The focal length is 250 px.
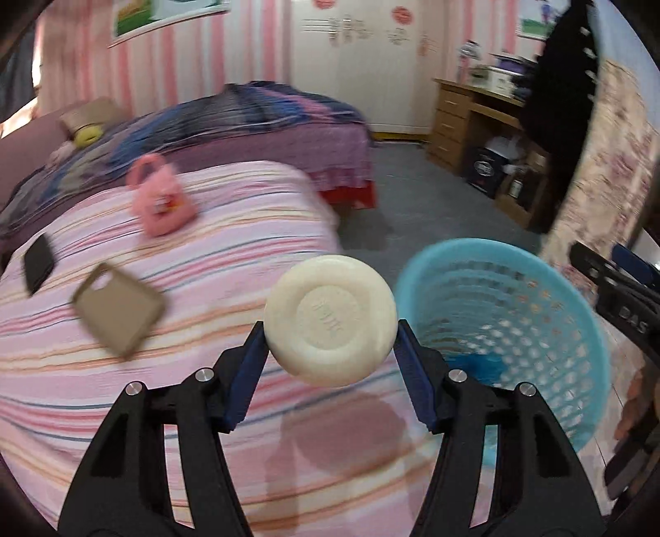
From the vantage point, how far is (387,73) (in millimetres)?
1857

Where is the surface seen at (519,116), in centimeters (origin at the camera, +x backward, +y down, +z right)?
(-92.3, -79.4, 103.4)

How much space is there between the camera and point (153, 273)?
215 millimetres

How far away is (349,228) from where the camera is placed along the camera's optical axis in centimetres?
114.6

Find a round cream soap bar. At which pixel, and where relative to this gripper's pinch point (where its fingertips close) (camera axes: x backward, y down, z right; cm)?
(330,320), offset (3.0, -1.2, 0.0)

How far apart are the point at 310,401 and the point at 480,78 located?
7.964 ft

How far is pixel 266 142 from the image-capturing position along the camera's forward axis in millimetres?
759

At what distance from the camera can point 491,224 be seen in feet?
4.099

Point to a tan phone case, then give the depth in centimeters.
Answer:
[117,310], 17.8 centimeters

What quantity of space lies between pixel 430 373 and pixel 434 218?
1.312m

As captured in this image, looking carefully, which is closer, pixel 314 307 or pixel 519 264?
pixel 314 307

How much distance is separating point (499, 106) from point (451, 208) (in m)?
0.885

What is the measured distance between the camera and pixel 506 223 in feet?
4.161

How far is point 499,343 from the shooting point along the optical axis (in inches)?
11.89

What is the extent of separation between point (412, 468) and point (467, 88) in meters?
2.026

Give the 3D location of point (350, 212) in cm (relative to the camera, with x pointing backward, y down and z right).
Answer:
(-109.5, -21.8, 8.7)

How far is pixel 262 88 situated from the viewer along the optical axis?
1.738m

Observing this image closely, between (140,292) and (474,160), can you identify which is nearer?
(140,292)

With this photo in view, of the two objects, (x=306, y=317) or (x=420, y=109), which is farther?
(x=420, y=109)
